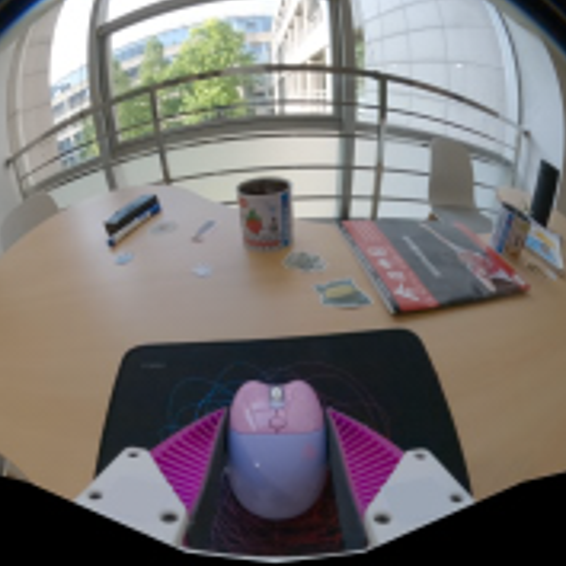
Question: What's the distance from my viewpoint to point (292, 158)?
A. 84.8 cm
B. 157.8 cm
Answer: B. 157.8 cm

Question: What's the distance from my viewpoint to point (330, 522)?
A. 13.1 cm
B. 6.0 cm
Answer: A. 13.1 cm

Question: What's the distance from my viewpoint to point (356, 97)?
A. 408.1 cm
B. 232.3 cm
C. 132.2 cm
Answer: C. 132.2 cm

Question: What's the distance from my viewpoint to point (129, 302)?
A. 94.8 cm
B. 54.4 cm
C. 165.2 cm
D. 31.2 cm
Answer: D. 31.2 cm

